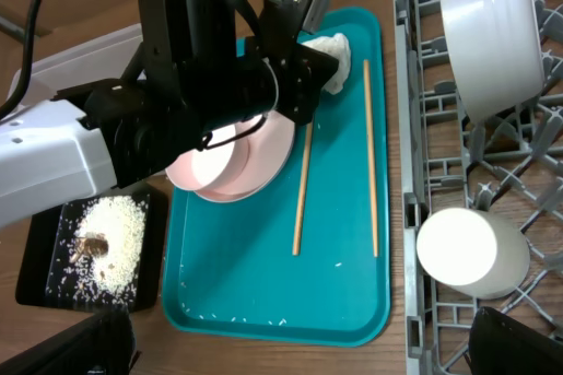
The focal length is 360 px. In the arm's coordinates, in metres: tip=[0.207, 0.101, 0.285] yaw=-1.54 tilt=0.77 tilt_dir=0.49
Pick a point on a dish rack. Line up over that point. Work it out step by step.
Dish rack: at (549, 165)
Where the gripper would land: (401, 300)
Offset right in the picture ~ 0.128 m
Offset up in the picture ~ 0.119 m
Picture right, in the arm's axes = (cos(yaw), sin(yaw)) = (cos(-1.54), sin(-1.54)) = (0.031, -1.000)
Picture up, in the arm's axes = (-sin(yaw), cos(yaw)) = (1.000, 0.031)
Move = offset right * picture right + offset up * picture up = 0.128 * (0.031, -1.000) + 0.119 * (1.000, 0.031) = (0.123, -0.124) m
New position = tip + move = (0.207, 0.101) + (0.123, -0.124) = (0.330, -0.023) m
Distance to move = sqrt(0.123**2 + (-0.124)**2) = 0.175 m
Lined up before the move (within 0.02 m)? 0.175 >= 0.02, so no
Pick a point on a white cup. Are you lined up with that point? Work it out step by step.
White cup: at (471, 245)
Where the gripper would land: (401, 300)
Offset right in the picture ~ 0.051 m
Offset up in the picture ~ 0.038 m
Picture right, in the arm's axes = (cos(yaw), sin(yaw)) = (cos(-1.54), sin(-1.54)) = (0.031, -1.000)
Picture up, in the arm's axes = (-sin(yaw), cos(yaw)) = (1.000, 0.031)
Move = offset right * picture right + offset up * picture up = 0.051 * (0.031, -1.000) + 0.038 * (1.000, 0.031) = (0.040, -0.050) m
New position = tip + move = (0.207, 0.101) + (0.040, -0.050) = (0.247, 0.051) m
Distance to move = sqrt(0.040**2 + (-0.050)**2) = 0.064 m
Lined up (within 0.02 m)? 0.064 >= 0.02, so no
